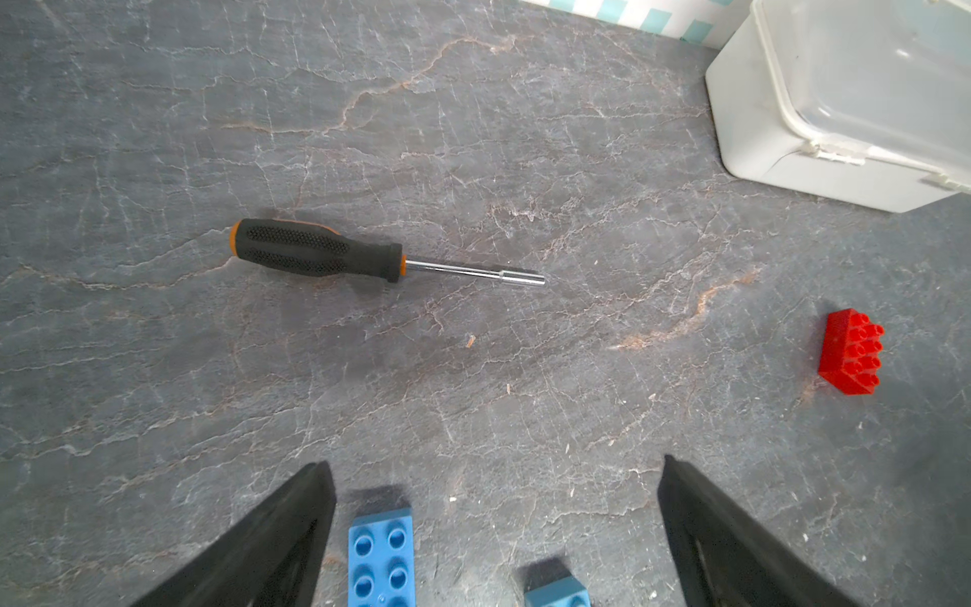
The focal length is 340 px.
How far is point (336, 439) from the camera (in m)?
0.197
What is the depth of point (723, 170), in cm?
34.3
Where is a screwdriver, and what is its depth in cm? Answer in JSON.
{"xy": [298, 247], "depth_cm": 19.4}
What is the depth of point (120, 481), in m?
0.170
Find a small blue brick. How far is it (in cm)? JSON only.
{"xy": [382, 534], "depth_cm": 17.3}
